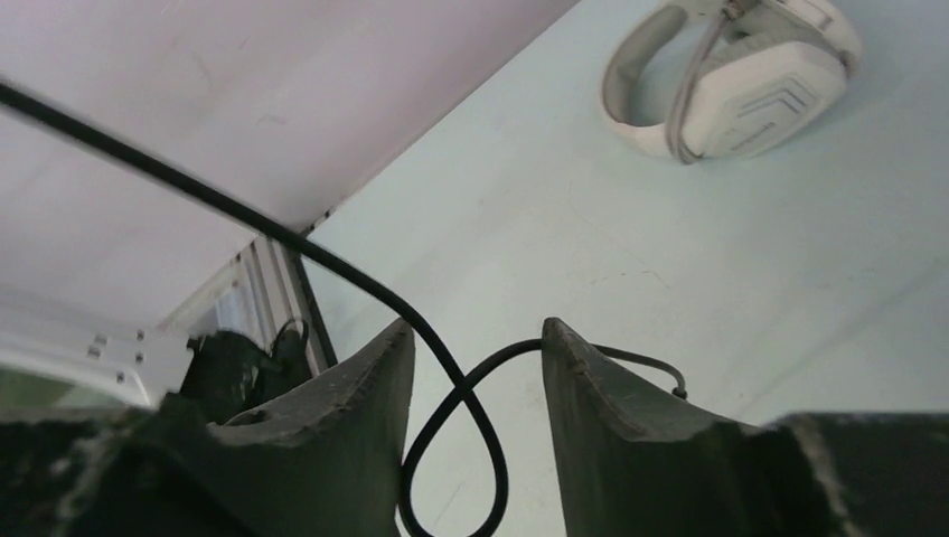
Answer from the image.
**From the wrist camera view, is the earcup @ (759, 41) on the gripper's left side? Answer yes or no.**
no

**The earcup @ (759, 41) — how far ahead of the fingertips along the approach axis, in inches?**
10.7 inches along the approach axis.

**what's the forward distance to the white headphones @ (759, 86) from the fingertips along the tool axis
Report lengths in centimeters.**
Approx. 24.4 centimeters.

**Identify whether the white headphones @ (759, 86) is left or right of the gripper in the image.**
That's right.

